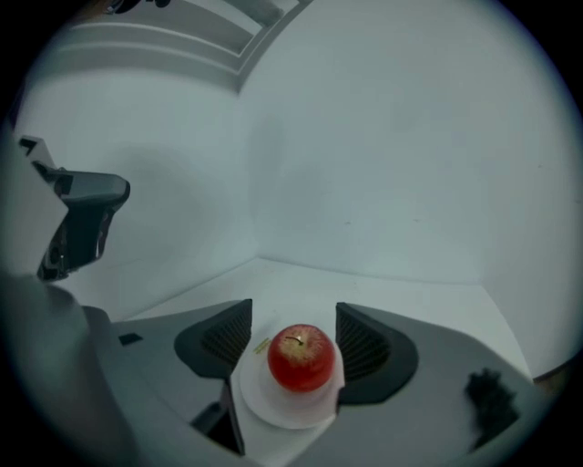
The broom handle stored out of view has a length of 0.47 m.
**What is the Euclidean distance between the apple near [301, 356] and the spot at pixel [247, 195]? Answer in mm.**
596 millimeters

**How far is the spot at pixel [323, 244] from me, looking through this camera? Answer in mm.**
426 millimeters

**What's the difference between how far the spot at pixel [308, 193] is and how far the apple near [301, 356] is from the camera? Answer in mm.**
294 millimeters

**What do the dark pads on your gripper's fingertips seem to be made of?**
Black rubber or soft plastic

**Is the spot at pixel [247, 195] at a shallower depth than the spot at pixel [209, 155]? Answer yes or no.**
No

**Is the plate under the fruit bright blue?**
No, the plate under the fruit is white.

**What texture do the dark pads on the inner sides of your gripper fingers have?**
The dark pads on your gripper fingers have fine parallel ridges.

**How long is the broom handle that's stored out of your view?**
The broom handle is 0.47 m long.

